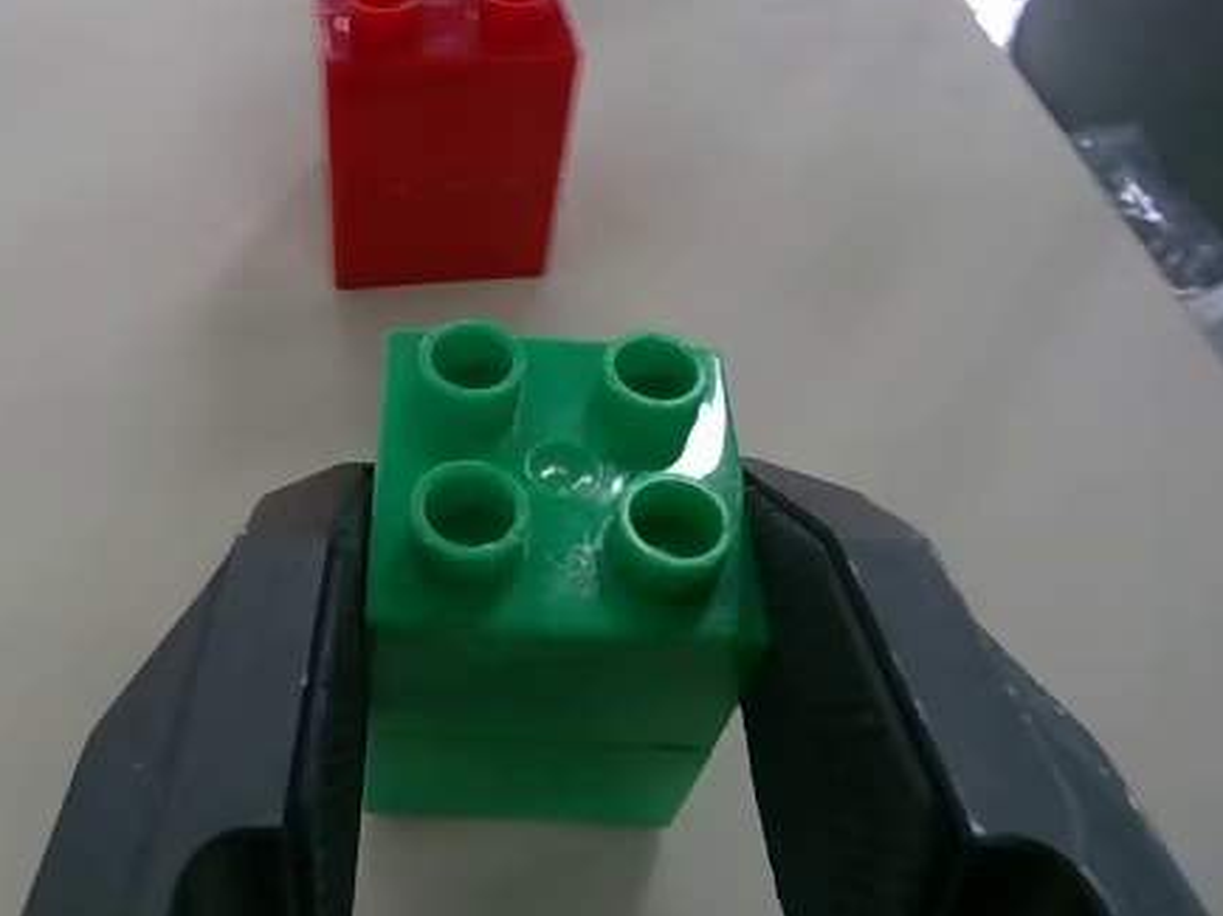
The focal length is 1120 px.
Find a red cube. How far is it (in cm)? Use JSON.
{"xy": [446, 38], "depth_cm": 14.1}
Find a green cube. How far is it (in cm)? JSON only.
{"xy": [565, 601], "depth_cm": 8.1}
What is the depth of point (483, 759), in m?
0.10
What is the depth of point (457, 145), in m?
0.15
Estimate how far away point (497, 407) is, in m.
0.09
